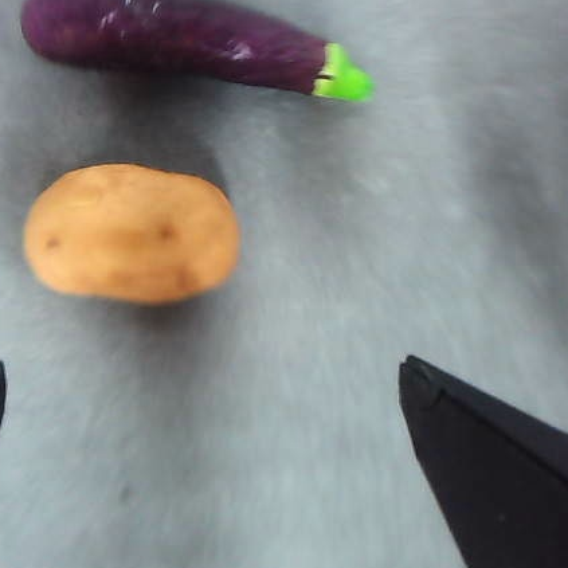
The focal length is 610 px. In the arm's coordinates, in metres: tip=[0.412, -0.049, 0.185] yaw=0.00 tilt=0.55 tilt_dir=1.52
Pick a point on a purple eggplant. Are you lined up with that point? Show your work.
Purple eggplant: pixel (181, 39)
Going straight down, the gripper lands at: (192, 377)
Gap right in the image ~ -0.006 m
Gap up in the image ~ 0.159 m
Image right, in the arm's axes = (cos(yaw), sin(yaw)) = (cos(0.00), sin(0.00)) = (1.000, 0.000)
Image up, in the arm's axes = (-sin(yaw), cos(yaw)) = (0.000, 1.000)
Move = gap right * image right + gap up * image up = -0.006 * (1.000, 0.000) + 0.159 * (0.000, 1.000) = (-0.006, 0.159) m
Target = tip + move = (0.412, -0.049) + (-0.006, 0.159) = (0.406, 0.110) m
Distance to move = sqrt((-0.006)**2 + 0.159**2) = 0.159 m
Lined up (within 0.02 m)? 0.159 >= 0.02, so no
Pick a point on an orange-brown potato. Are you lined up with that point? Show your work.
Orange-brown potato: pixel (133, 232)
Going straight down, the gripper lands at: (192, 377)
Gap right in the image ~ -0.026 m
Gap up in the image ~ 0.060 m
Image right, in the arm's axes = (cos(yaw), sin(yaw)) = (cos(0.00), sin(0.00)) = (1.000, 0.000)
Image up, in the arm's axes = (-sin(yaw), cos(yaw)) = (0.000, 1.000)
Move = gap right * image right + gap up * image up = -0.026 * (1.000, 0.000) + 0.060 * (0.000, 1.000) = (-0.026, 0.060) m
Target = tip + move = (0.412, -0.049) + (-0.026, 0.060) = (0.386, 0.011) m
Distance to move = sqrt((-0.026)**2 + 0.060**2) = 0.065 m
Lined up (within 0.02 m)? 0.065 >= 0.02, so no
